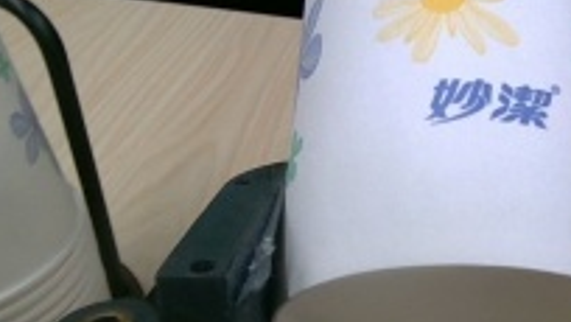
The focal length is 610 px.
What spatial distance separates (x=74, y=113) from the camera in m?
0.210

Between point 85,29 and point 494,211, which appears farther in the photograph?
point 85,29

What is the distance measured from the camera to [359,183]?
0.209 feet

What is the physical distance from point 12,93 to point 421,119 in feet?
0.485

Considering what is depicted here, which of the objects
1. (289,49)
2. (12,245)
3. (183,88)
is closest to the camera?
(12,245)

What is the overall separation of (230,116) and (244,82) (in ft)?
0.147

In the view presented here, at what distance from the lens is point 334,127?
0.070 meters

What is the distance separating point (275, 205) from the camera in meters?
0.079

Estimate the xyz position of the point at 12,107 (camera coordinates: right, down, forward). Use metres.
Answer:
(-0.072, -0.014, 0.181)

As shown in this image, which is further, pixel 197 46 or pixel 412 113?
pixel 197 46

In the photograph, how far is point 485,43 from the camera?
0.064m

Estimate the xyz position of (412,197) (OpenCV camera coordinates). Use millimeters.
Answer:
(13, 4, 60)

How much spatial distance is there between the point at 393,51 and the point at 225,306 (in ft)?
0.108

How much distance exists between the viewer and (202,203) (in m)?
0.320

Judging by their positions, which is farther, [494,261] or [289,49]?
[289,49]

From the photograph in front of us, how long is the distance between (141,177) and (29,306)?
0.484 feet

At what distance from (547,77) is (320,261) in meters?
0.032

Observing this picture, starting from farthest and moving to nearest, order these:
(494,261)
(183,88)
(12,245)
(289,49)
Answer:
1. (289,49)
2. (183,88)
3. (12,245)
4. (494,261)

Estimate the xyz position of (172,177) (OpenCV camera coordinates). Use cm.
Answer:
(-5.8, 0.9, 33.9)

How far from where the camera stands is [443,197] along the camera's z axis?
2.30 inches

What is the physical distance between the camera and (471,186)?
0.058 metres

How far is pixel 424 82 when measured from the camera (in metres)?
0.064
